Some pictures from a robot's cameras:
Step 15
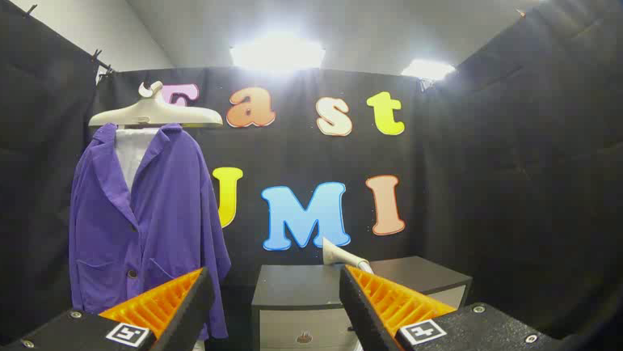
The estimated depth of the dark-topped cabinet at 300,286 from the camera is 595 millimeters.
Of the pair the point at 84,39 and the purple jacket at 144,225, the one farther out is the point at 84,39.
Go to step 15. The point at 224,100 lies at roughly 1149 millimeters from the camera.
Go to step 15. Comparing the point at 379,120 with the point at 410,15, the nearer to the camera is the point at 379,120.
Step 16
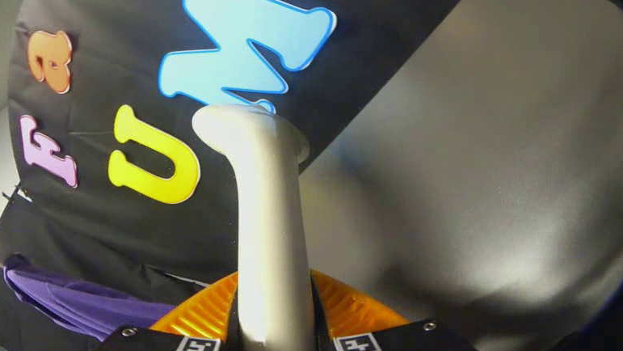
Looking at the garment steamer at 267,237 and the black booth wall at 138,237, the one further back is the black booth wall.
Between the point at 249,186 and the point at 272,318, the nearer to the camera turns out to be the point at 272,318.
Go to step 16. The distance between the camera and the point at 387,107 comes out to 273 millimeters.
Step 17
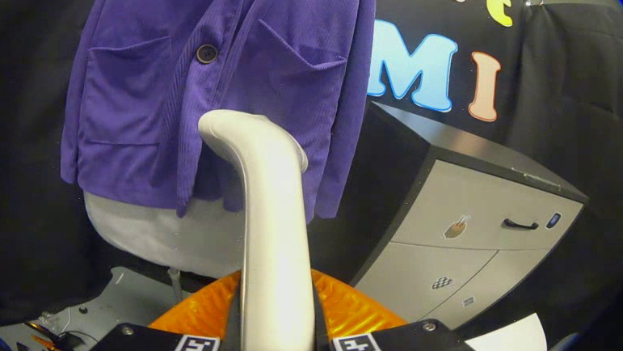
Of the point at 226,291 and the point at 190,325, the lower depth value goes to the point at 190,325.
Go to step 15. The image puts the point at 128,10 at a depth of 1584 millimeters.
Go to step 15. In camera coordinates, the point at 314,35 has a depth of 2768 millimeters.
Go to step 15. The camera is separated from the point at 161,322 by 82 millimeters.
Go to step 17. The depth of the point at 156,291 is 988 millimeters.
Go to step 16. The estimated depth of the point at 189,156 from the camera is 626 millimeters.
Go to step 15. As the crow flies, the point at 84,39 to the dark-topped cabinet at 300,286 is 2091 millimeters.
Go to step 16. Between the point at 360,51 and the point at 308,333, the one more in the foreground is the point at 308,333.
